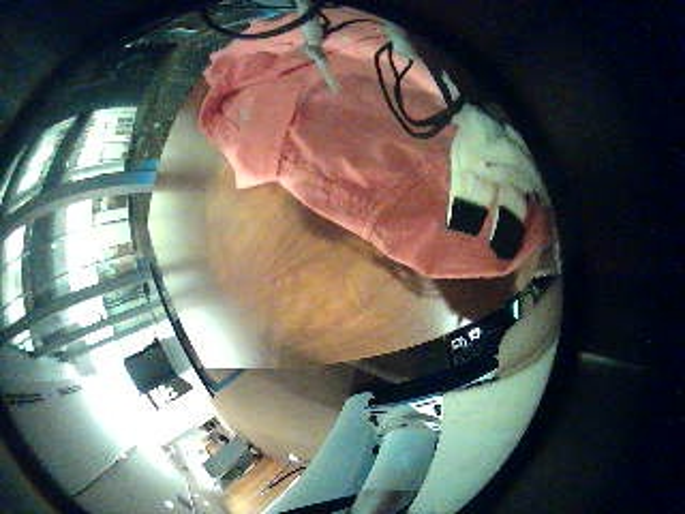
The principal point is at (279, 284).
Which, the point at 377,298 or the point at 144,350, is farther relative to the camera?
the point at 144,350

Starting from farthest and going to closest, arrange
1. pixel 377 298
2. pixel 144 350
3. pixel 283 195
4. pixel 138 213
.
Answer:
pixel 144 350 > pixel 138 213 > pixel 283 195 > pixel 377 298

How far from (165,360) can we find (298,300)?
527.2 cm

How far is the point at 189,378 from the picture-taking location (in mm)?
919

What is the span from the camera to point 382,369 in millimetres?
826

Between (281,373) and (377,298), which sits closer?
(377,298)

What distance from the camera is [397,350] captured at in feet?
0.370

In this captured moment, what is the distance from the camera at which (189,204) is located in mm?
253

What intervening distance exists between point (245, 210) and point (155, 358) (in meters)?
5.171

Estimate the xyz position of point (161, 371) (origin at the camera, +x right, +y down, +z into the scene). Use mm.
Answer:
(-3330, 2472, 3562)

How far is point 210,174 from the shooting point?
0.641ft

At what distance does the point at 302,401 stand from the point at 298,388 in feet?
0.652

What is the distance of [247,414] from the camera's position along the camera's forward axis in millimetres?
2600

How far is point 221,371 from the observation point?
2392mm

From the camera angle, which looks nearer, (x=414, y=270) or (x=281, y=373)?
(x=414, y=270)

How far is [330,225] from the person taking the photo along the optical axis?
4.84 inches

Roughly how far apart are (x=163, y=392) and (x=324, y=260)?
6698 mm

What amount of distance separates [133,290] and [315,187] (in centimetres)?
510.9

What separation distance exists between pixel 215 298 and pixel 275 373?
5.131 feet

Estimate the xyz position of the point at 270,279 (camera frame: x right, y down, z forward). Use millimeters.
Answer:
(-9, -6, 179)

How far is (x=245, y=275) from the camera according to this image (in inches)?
8.06

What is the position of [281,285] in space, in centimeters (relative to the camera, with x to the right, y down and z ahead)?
(0.3, 0.1, 17.2)

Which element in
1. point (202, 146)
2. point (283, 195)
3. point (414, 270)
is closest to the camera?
point (414, 270)
